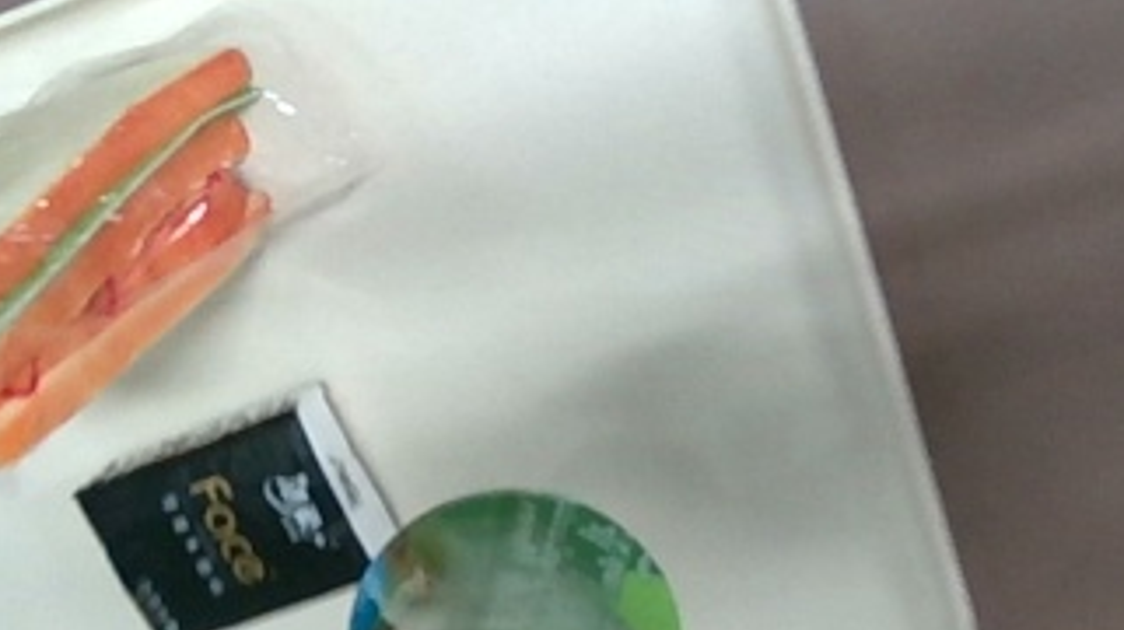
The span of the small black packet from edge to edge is 5.3 cm.
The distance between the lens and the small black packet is 36.3 cm.
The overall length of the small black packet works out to 7.4 cm.
